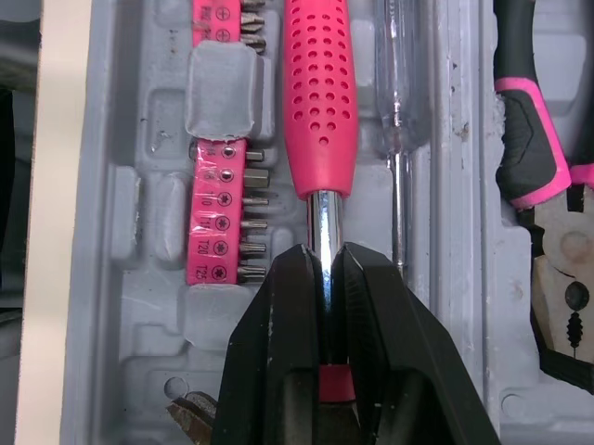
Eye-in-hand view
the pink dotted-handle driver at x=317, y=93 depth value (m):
0.10
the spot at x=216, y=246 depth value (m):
0.11
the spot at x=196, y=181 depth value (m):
0.11
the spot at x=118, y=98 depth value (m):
0.12
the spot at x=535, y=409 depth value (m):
0.12
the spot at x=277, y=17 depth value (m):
0.12
